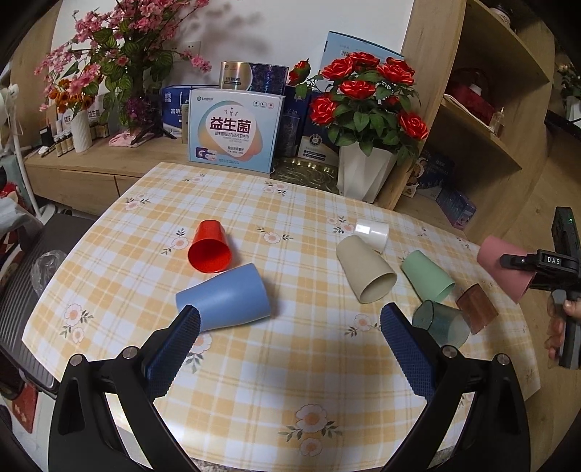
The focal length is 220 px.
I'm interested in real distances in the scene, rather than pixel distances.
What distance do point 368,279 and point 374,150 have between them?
0.34 meters

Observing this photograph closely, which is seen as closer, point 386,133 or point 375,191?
point 386,133

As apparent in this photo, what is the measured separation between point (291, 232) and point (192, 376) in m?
0.31

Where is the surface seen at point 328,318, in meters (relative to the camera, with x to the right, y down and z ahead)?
(0.058, 0.114, 0.310)

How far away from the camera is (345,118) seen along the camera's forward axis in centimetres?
42.5

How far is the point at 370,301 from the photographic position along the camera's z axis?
343 millimetres

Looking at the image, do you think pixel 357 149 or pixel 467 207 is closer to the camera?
pixel 357 149

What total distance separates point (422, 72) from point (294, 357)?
72.1 cm

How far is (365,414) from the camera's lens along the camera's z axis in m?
0.21

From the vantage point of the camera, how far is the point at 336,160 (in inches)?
30.78

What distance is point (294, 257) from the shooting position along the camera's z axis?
386 mm

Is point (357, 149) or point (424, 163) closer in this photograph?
point (357, 149)

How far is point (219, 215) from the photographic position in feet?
1.41

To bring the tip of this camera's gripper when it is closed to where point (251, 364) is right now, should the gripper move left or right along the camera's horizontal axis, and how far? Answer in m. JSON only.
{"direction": "left", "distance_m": 0.045}

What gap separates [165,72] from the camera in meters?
0.63

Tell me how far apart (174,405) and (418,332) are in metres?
0.26

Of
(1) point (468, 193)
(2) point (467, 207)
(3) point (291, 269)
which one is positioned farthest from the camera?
(1) point (468, 193)

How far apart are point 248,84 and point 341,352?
2.390 ft

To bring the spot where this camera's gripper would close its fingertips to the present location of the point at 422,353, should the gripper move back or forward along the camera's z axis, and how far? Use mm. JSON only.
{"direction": "back", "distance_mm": 64}

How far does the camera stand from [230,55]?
0.62 m

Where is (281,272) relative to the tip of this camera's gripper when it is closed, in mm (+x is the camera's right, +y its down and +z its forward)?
(-11, 15, 228)

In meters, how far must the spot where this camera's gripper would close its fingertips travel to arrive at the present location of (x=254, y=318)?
0.15

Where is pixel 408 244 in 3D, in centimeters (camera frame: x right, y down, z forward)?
(29.1, 0.9, 49.0)

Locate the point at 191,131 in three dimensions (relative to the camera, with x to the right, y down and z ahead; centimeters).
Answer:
(-29.5, -33.0, 57.1)

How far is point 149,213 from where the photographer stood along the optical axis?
39.2cm

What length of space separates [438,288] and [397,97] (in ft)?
1.61

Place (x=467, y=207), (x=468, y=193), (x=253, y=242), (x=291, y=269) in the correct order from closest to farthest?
1. (x=291, y=269)
2. (x=253, y=242)
3. (x=467, y=207)
4. (x=468, y=193)
